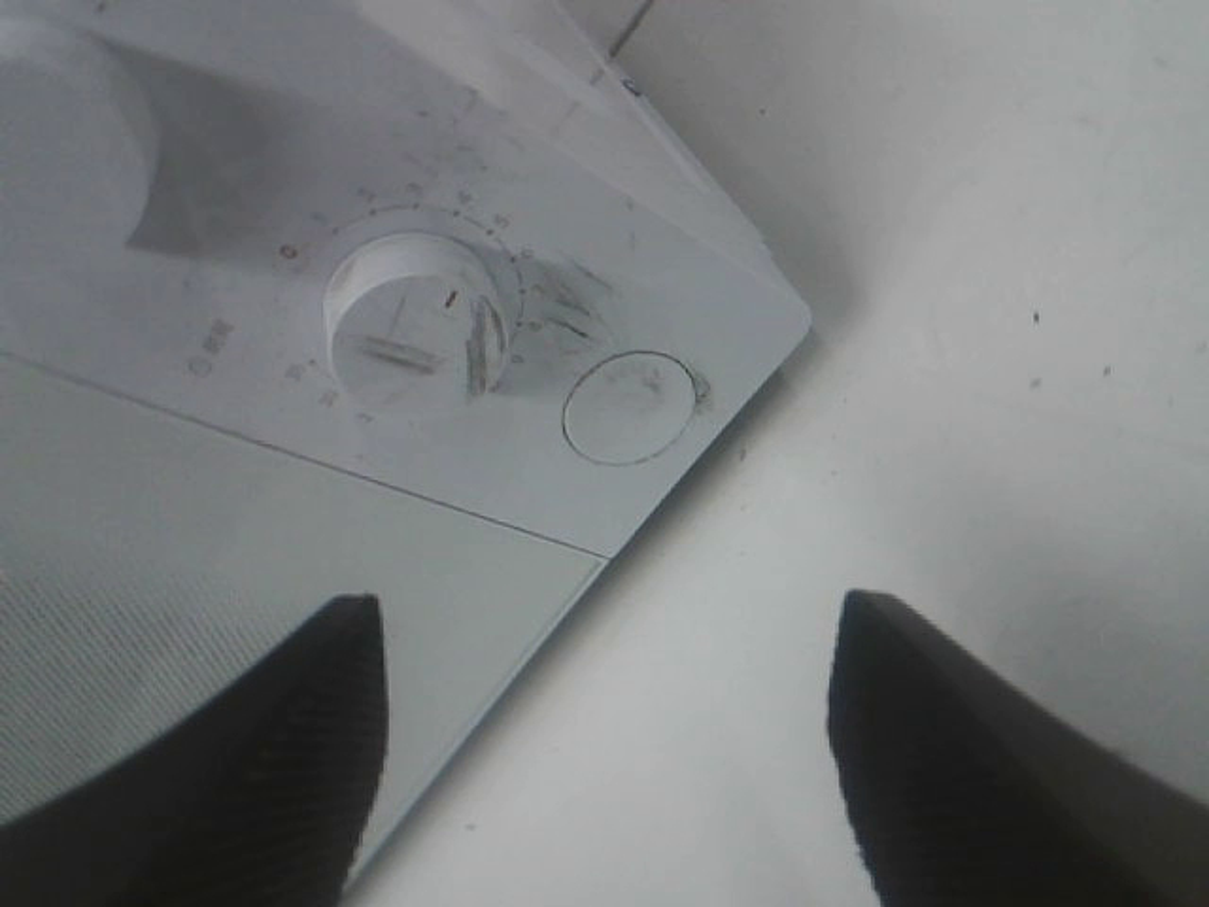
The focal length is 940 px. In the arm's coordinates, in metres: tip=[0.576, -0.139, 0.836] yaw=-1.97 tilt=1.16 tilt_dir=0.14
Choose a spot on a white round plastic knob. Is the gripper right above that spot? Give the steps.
White round plastic knob: at (422, 322)
Where the gripper would land: (1019, 769)
Offset right in the picture: about -0.048 m
Offset up in the picture: about 0.080 m
Picture right, in the arm's axes = (cos(yaw), sin(yaw)) = (cos(-1.97), sin(-1.97)) = (-0.389, -0.921)
Picture up, in the arm's axes = (-sin(yaw), cos(yaw)) = (0.921, -0.389)
Move = offset right * picture right + offset up * picture up = -0.048 * (-0.389, -0.921) + 0.080 * (0.921, -0.389) = (0.092, 0.013) m
Target = tip + move = (0.576, -0.139) + (0.092, 0.013) = (0.668, -0.126) m
Distance to move = sqrt(0.092^2 + 0.013^2) = 0.093 m
Lined up (within 0.02 m)? 0.093 >= 0.02, so no
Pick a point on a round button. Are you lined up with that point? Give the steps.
Round button: at (628, 410)
Where the gripper would land: (1019, 769)
Offset right in the picture: about -0.059 m
Offset up in the picture: about 0.090 m
Picture right, in the arm's axes = (cos(yaw), sin(yaw)) = (cos(-1.97), sin(-1.97)) = (-0.389, -0.921)
Picture up, in the arm's axes = (-sin(yaw), cos(yaw)) = (0.921, -0.389)
Move = offset right * picture right + offset up * picture up = -0.059 * (-0.389, -0.921) + 0.090 * (0.921, -0.389) = (0.106, 0.019) m
Target = tip + move = (0.576, -0.139) + (0.106, 0.019) = (0.682, -0.120) m
Distance to move = sqrt(0.106^2 + 0.019^2) = 0.108 m
Lined up (within 0.02 m)? 0.108 >= 0.02, so no
